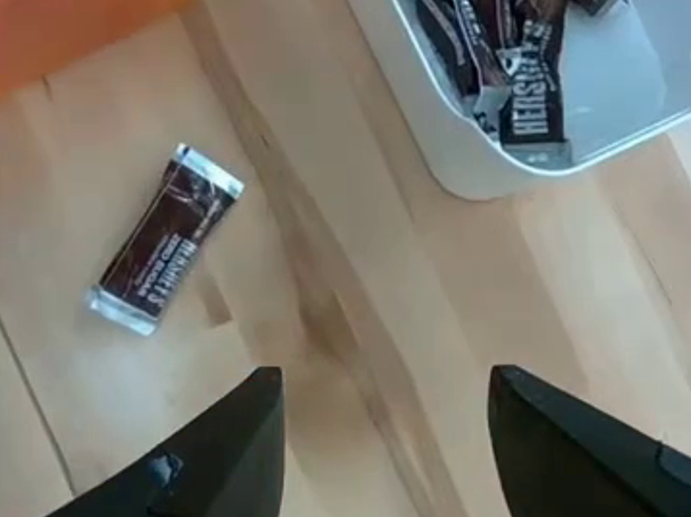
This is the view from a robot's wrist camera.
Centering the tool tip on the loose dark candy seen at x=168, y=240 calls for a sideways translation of 81 mm to the left.
